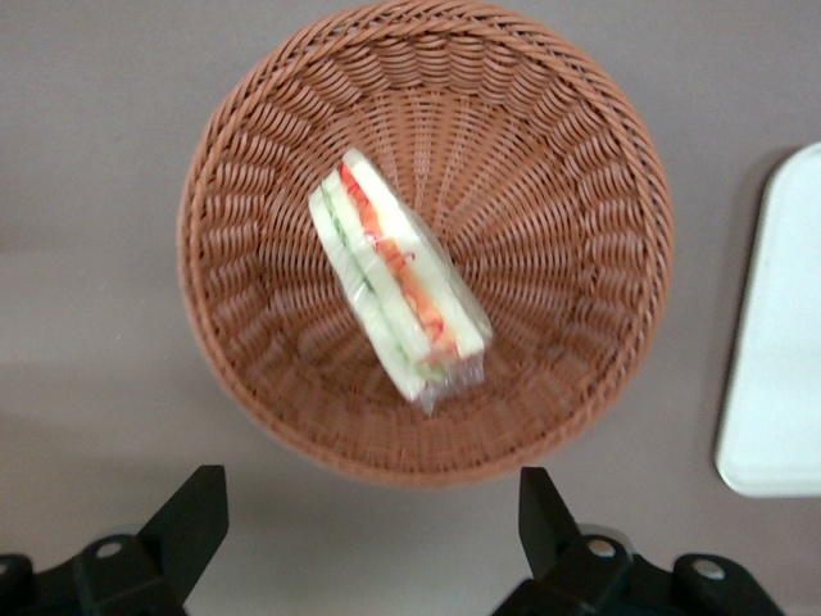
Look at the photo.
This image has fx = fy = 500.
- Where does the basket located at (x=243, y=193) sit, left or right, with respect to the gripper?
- Left
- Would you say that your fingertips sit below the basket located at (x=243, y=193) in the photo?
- Yes
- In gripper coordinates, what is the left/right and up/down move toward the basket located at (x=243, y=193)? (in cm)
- Left: 9.2 centimeters, up: 10.2 centimeters
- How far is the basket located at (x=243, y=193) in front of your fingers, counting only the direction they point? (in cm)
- Approximately 16.2 centimeters
